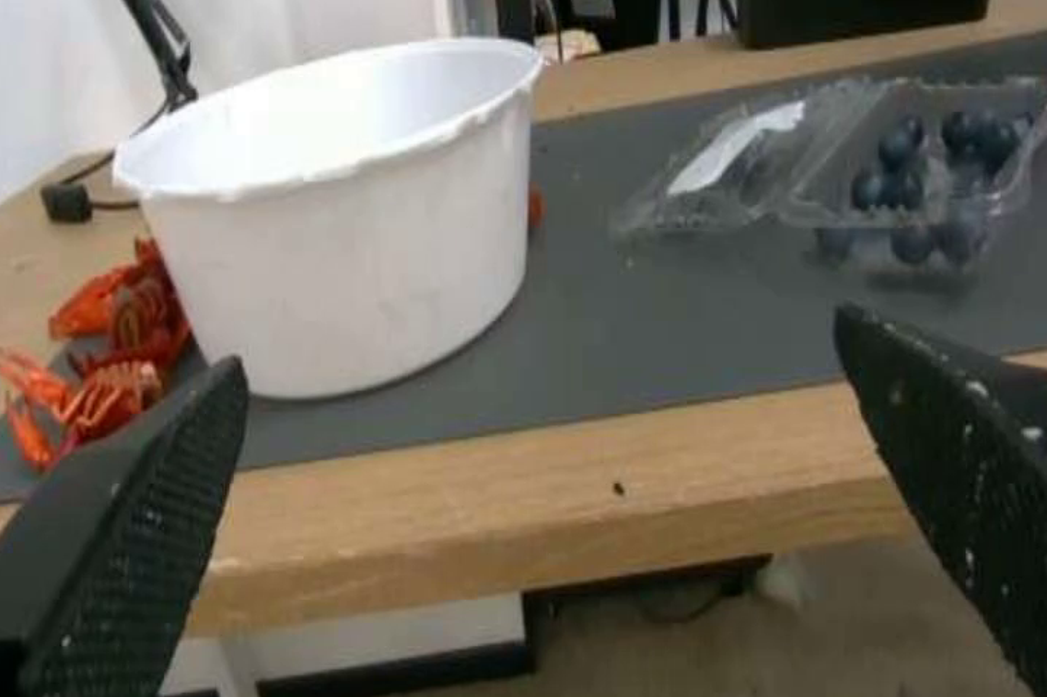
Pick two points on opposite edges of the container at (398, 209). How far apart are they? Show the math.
Physical size ≈ 17.4 cm
Edges: (168, 268), (527, 177)
Size in the image = √((527 - 168)² + (268 - 177)²) = 370 px
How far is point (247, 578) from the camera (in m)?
0.256
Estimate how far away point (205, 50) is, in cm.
85.6
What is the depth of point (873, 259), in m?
0.342
